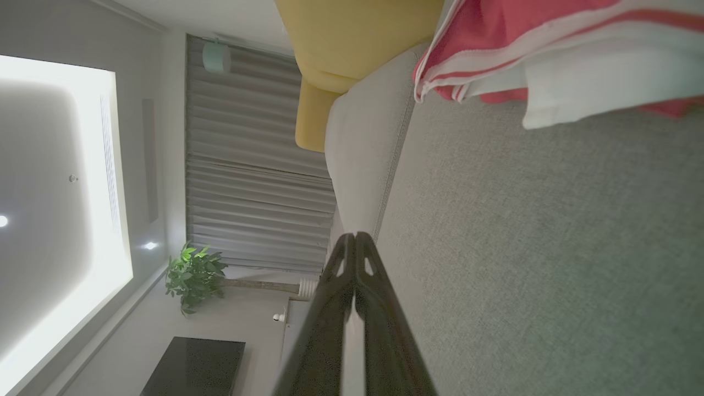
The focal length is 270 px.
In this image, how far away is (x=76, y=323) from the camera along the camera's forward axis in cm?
232.0

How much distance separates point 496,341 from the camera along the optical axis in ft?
0.509

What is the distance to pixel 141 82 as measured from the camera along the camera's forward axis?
277.9 centimetres

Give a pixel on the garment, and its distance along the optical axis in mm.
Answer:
(495, 33), 134 mm

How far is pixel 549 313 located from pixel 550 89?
0.104 meters

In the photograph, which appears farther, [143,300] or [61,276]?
[143,300]

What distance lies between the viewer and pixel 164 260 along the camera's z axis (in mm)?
3848

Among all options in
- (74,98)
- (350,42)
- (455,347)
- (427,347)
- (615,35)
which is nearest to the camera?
(615,35)

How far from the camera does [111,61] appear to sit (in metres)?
2.325

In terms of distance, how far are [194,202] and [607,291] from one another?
4241 millimetres

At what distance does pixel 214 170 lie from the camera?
11.639ft

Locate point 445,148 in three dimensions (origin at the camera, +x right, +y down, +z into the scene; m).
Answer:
(0.084, -0.064, 0.245)

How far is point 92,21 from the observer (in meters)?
2.024

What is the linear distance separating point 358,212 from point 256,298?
3.221 m

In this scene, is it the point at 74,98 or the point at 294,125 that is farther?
the point at 294,125

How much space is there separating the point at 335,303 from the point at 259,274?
420.5 centimetres

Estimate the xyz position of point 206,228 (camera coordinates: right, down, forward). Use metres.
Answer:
(-2.077, 0.120, 3.840)

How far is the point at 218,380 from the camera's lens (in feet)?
7.621
